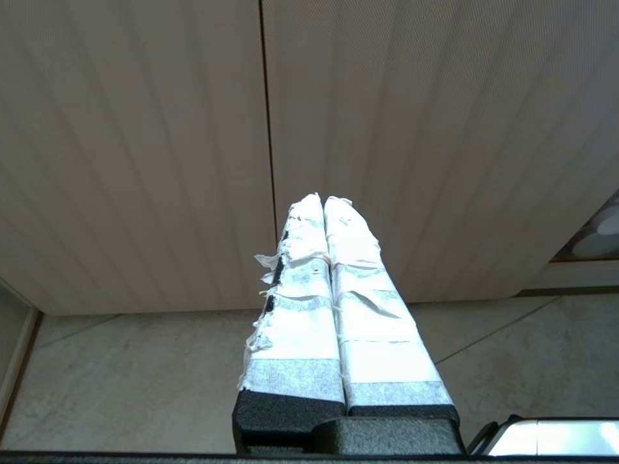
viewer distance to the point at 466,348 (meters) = 0.76
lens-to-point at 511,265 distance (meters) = 0.66
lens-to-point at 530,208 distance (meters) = 0.54
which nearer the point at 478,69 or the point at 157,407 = point at 478,69
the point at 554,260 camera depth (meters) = 0.74
